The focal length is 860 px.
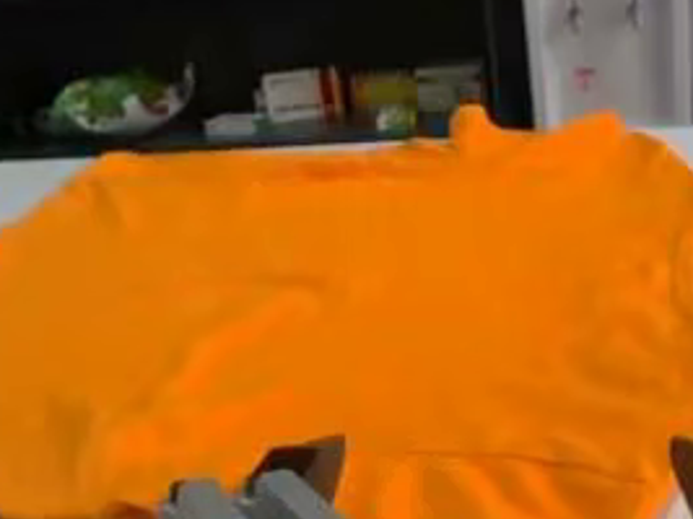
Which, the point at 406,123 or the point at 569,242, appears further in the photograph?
the point at 406,123

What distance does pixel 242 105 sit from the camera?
217.5 centimetres

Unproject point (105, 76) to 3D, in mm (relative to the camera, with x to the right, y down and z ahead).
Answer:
(-595, -460, 2263)

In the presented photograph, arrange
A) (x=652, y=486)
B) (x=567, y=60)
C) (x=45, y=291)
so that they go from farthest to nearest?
(x=567, y=60)
(x=45, y=291)
(x=652, y=486)

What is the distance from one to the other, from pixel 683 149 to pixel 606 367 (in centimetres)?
28.8

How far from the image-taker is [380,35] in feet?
6.491

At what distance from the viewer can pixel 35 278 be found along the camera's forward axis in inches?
24.61

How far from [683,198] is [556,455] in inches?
10.35

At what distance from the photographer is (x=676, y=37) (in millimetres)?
1476

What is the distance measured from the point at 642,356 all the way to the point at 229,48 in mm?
1852

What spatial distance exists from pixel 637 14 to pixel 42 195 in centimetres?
111.9

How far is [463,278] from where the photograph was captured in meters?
0.506

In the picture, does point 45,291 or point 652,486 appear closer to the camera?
point 652,486

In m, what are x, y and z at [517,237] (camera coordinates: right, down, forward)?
(0.110, -0.014, 0.541)

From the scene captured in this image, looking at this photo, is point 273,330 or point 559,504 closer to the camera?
point 559,504

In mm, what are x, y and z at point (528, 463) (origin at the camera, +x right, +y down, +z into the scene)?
(75, 84, 346)

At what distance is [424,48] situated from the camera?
195.9 centimetres

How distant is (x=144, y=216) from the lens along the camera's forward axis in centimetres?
69.8

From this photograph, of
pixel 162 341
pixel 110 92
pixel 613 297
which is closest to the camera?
pixel 613 297

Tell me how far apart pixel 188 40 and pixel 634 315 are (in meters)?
1.875

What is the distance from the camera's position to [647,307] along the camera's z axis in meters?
0.435

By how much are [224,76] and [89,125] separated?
33.4 cm

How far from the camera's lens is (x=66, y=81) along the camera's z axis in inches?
90.61
